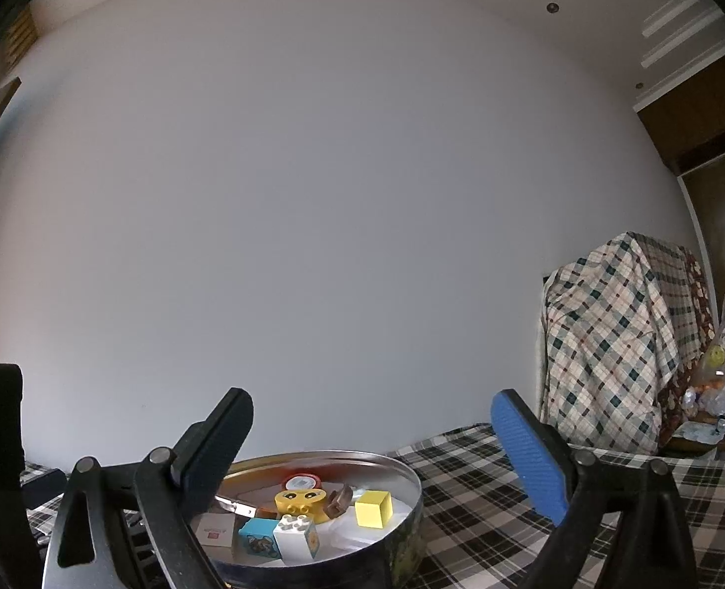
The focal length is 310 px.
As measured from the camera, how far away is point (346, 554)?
0.139m

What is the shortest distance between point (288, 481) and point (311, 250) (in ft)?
1.203

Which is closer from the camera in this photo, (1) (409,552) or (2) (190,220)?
(1) (409,552)

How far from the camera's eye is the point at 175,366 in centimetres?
42.3

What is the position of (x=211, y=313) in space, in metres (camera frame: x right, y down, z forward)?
(-0.246, 0.030, 0.455)

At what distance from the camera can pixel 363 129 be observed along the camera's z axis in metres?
0.575

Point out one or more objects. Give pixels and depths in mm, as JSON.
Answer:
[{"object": "lighter plaid cloth", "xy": [611, 340], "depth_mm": 511}, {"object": "white studded brick", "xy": [296, 534], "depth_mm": 200}]

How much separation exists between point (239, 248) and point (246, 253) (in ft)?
0.050

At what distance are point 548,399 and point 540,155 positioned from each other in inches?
27.78

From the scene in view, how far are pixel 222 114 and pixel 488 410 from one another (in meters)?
0.813

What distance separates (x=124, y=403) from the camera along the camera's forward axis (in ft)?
1.252

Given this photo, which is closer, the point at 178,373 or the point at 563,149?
the point at 178,373

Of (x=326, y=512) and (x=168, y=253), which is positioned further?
(x=168, y=253)

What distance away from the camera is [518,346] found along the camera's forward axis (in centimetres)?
60.7

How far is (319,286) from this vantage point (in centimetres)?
51.0

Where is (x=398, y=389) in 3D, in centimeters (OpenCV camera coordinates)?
(6.3, 16.6, 51.6)

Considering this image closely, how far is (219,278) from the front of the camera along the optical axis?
0.467 metres

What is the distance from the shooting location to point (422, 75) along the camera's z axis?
64.6 cm
